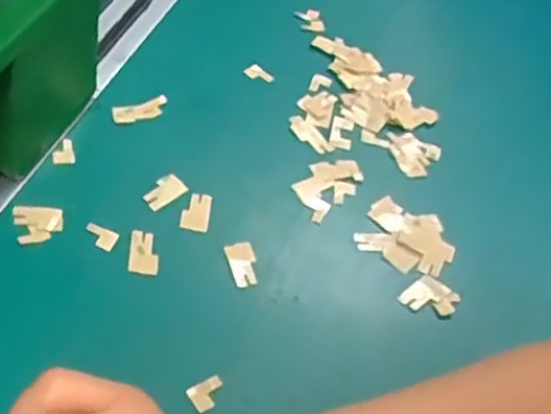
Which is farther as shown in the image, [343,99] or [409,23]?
[409,23]

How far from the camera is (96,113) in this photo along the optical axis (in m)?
0.461

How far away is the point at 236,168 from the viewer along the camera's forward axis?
46.9cm

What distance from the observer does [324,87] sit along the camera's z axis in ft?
1.730

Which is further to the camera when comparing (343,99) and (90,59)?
(343,99)

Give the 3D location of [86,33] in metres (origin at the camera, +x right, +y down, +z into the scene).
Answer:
(-0.110, -0.101, 0.428)

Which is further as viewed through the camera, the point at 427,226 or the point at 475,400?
the point at 427,226

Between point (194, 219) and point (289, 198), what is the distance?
62mm

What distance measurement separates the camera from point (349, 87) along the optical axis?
1.747 feet

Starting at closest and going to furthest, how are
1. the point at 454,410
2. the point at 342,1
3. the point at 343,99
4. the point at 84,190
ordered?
the point at 454,410
the point at 84,190
the point at 343,99
the point at 342,1

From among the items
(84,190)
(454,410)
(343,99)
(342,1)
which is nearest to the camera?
(454,410)

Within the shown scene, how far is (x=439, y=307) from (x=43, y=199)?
224 millimetres

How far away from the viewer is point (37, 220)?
0.405m

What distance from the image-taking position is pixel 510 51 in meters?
0.862

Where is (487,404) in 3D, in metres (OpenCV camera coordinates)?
(0.083, 0.080, 0.335)

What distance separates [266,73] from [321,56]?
0.049 m

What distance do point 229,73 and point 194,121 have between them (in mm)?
57

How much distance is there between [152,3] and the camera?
549 millimetres

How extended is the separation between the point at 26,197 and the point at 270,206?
0.142 metres

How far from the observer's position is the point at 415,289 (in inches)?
17.10

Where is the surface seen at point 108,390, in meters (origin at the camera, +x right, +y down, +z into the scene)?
(-0.054, 0.060, 0.243)

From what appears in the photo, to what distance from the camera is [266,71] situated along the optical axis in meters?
0.526

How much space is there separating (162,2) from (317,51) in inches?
4.66
